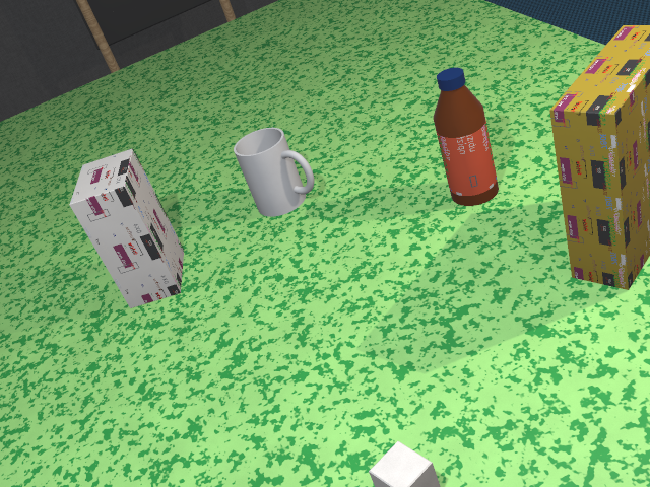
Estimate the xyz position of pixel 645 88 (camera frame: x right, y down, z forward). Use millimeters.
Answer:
(276, -134, 655)

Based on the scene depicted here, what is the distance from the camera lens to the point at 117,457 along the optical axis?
2.426ft

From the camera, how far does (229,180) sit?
1136mm

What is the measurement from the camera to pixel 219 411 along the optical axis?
29.52 inches

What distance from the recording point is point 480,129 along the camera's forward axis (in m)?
0.85

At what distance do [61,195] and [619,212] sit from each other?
93.4 cm

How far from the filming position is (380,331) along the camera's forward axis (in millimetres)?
776

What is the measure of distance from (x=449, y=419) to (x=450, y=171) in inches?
13.07

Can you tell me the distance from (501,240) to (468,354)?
17.2 centimetres

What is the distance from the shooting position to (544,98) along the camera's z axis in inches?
41.50

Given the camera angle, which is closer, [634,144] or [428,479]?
[428,479]

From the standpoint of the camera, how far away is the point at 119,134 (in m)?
1.41

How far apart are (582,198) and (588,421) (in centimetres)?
20.0

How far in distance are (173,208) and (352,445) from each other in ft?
1.85

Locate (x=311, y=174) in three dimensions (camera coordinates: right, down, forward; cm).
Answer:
(-1.8, -9.0, 96.9)

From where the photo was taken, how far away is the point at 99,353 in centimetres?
88.3

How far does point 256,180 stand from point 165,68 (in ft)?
2.52

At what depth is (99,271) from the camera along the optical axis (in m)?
1.03

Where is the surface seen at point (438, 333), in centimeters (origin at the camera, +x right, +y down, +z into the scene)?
(11.3, 9.0, 75.0)
